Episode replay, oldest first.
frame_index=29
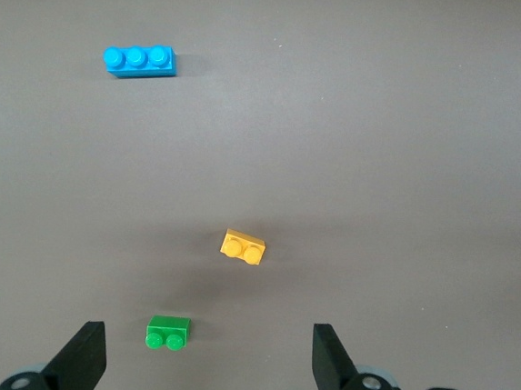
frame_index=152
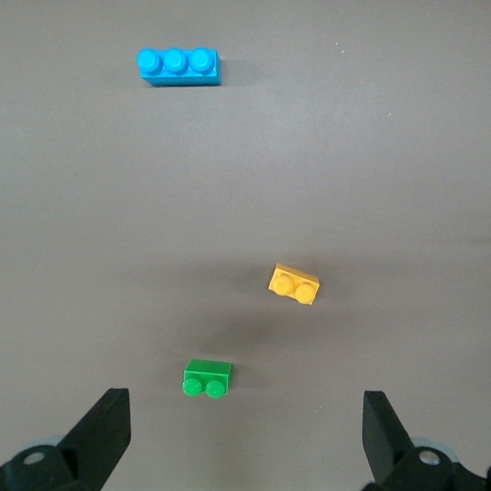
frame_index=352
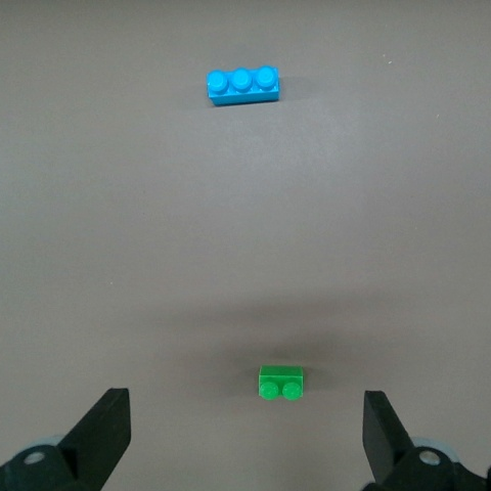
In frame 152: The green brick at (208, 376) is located 16.1 inches from the end effector's fingertips.
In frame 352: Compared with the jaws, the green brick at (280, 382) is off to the right.
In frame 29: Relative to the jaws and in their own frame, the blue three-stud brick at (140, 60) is 4.6 inches left, 8.8 inches up and 13.4 inches forward.
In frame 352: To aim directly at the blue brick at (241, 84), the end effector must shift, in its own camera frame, up.
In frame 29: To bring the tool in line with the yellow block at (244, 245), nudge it right.
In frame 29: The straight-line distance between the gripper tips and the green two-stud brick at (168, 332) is 16.5 inches.
